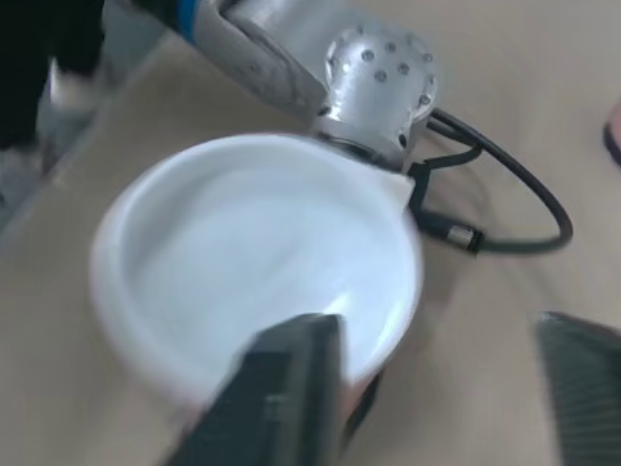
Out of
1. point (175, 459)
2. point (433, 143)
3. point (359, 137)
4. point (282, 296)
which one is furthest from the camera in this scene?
point (433, 143)

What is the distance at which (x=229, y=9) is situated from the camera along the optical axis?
0.289m

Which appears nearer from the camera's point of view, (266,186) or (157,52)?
(266,186)

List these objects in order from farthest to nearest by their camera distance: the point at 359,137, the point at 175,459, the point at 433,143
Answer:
the point at 433,143 → the point at 359,137 → the point at 175,459

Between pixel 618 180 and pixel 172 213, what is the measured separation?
0.296 metres

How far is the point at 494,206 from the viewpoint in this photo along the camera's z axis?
12.78 inches

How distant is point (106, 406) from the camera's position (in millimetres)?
255

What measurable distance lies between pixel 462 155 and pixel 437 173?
1.7cm

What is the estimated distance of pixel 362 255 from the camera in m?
0.146

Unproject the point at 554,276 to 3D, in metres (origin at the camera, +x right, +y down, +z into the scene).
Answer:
(0.129, 0.023, 0.303)

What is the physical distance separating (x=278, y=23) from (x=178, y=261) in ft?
0.577

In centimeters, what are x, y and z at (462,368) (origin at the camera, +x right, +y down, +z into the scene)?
(7.1, 6.4, 27.2)

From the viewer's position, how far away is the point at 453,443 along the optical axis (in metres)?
0.252

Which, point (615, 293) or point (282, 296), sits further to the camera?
point (615, 293)

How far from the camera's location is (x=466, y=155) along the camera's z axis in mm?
332

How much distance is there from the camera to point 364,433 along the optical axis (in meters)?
0.254

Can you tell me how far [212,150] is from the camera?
148 mm

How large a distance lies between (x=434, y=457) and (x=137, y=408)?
0.128 meters

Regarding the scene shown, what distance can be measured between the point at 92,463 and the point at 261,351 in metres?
0.196

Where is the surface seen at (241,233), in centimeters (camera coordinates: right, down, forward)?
(-1.6, 0.0, 14.9)

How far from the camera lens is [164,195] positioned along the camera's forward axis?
0.474 feet

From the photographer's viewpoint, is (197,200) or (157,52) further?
(157,52)
